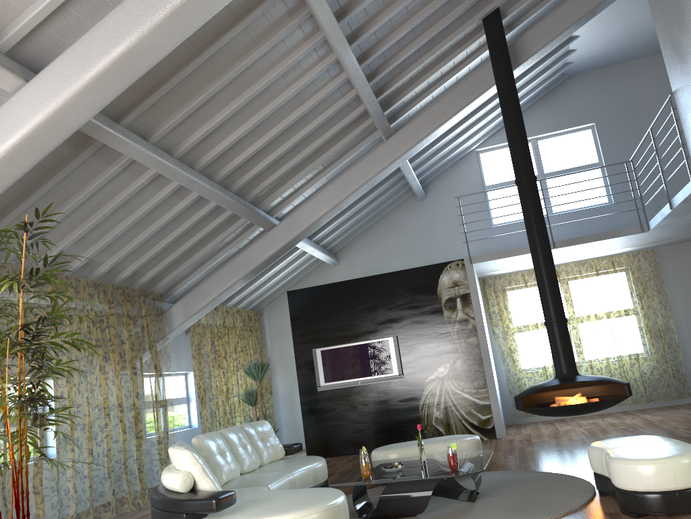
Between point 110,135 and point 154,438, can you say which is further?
point 154,438

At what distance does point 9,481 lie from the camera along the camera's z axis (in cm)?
851

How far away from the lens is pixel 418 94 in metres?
7.94

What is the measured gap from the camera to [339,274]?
11152 mm

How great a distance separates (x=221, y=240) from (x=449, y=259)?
440 cm

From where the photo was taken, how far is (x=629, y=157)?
10.1 metres

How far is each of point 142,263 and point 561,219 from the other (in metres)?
6.89

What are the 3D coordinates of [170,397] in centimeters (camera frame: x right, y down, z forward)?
(-370, 291, 1263)

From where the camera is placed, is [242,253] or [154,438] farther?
[154,438]

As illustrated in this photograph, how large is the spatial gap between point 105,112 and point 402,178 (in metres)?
5.98

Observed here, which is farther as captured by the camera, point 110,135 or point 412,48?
point 412,48

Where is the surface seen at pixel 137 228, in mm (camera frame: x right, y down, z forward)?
(-2319, -343, 6687)

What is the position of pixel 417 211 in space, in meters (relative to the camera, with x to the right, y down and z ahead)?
(1.32, -0.88, 10.96)

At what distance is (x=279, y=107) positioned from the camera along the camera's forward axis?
6.33 meters

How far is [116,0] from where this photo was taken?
412 cm

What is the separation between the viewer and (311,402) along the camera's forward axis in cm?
918

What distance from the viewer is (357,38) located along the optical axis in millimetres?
6012

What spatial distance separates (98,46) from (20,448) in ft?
8.70

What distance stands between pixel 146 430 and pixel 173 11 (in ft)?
29.5

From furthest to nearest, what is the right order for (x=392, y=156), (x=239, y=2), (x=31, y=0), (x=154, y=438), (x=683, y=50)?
(x=154, y=438) → (x=392, y=156) → (x=683, y=50) → (x=239, y=2) → (x=31, y=0)

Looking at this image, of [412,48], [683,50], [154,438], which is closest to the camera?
[683,50]

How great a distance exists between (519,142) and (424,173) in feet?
12.2

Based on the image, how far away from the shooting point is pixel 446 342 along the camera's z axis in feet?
28.9
